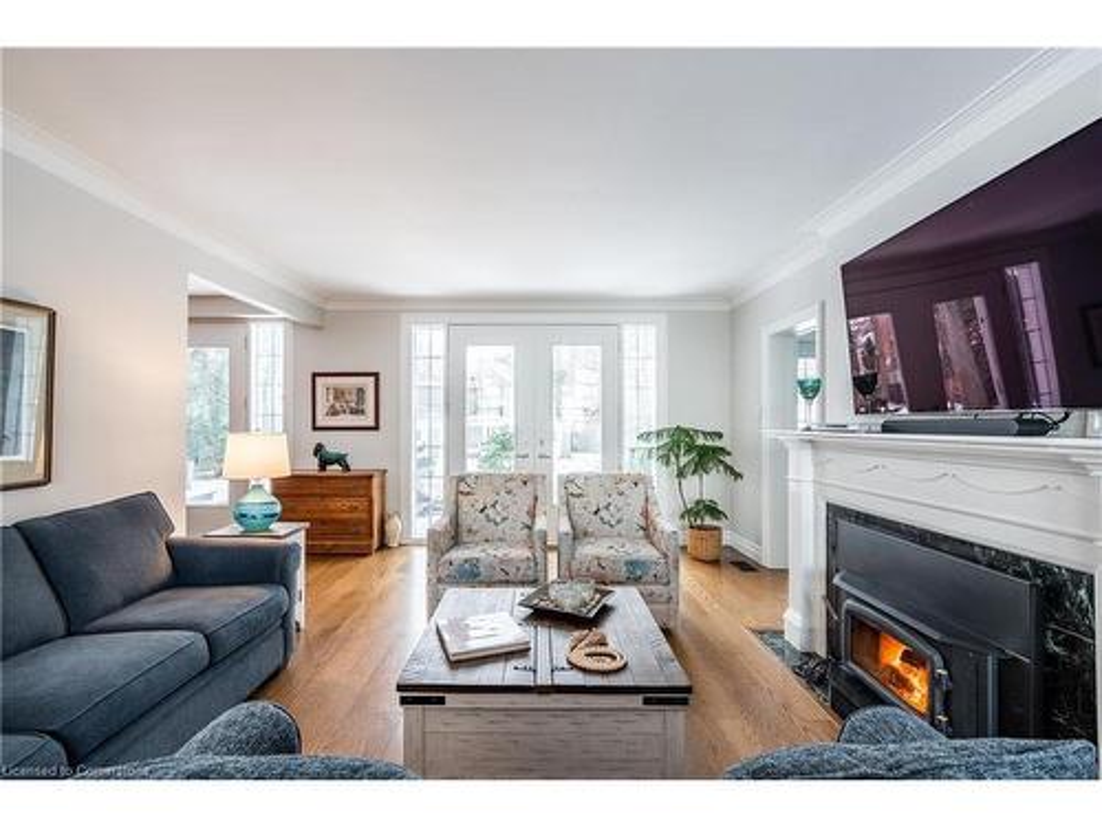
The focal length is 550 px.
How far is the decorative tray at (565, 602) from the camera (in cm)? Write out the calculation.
Endpoints: (518, 604), (613, 590)
True span ≈ 39.3 cm
Apparent span = √((613 − 518)² + (604 − 590)²) = 96 px
Depth = focal length × true span / apparent span = 550 × 39.3 / 96 = 225.2 cm
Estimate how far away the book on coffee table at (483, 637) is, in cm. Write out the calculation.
Endpoints: (439, 642), (528, 630)
True span ≈ 31.3 cm
Apparent span = √((528 − 439)² + (642 − 630)²) = 90 px
Depth = focal length × true span / apparent span = 550 × 31.3 / 90 = 191.3 cm
